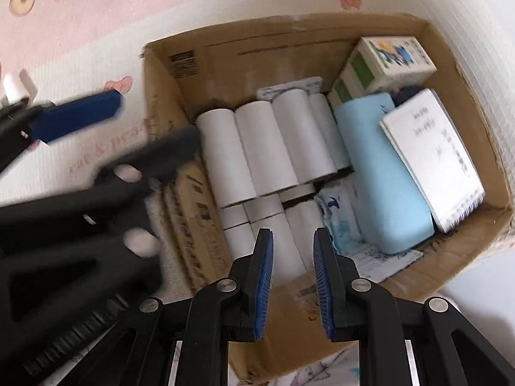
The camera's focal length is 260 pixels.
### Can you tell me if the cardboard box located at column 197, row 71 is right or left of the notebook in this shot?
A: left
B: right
A

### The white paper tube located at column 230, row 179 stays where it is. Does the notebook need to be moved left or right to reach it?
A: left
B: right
A

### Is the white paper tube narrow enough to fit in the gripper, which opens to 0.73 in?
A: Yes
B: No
B

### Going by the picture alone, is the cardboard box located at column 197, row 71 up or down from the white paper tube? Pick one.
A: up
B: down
A

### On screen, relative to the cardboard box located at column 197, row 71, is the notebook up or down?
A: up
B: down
B

